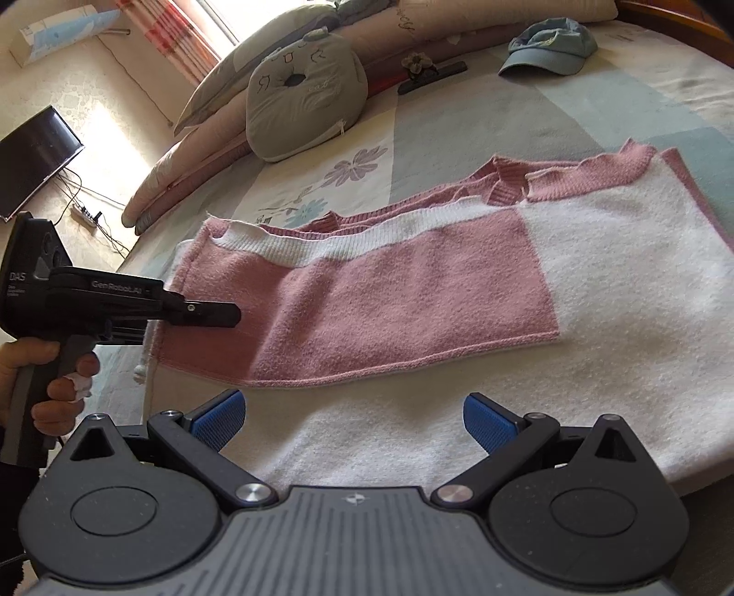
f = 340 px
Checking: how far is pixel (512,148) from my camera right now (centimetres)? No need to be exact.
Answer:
approximately 31 cm
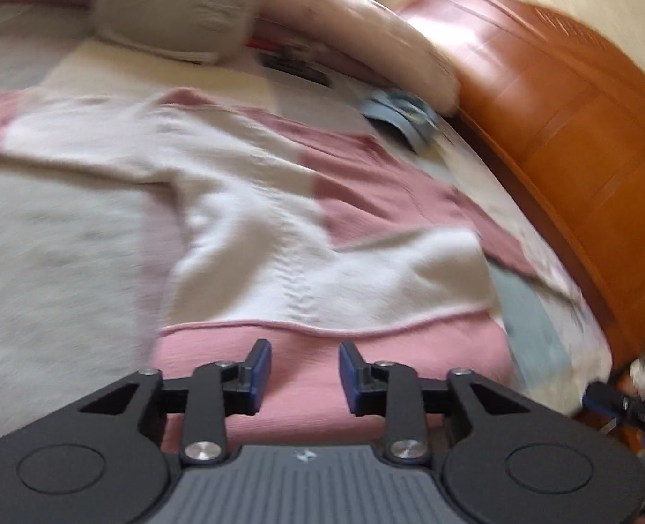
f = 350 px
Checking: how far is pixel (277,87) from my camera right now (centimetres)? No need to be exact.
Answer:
approximately 56 cm
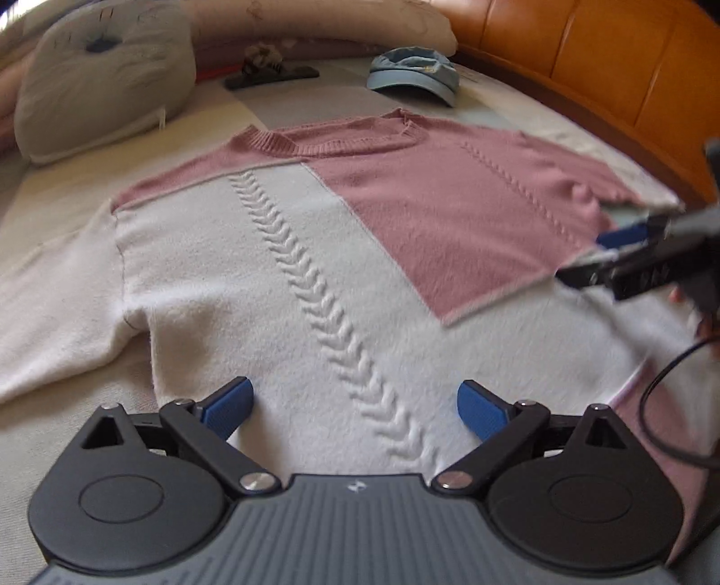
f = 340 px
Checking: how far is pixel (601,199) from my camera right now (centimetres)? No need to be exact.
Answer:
approximately 28 cm
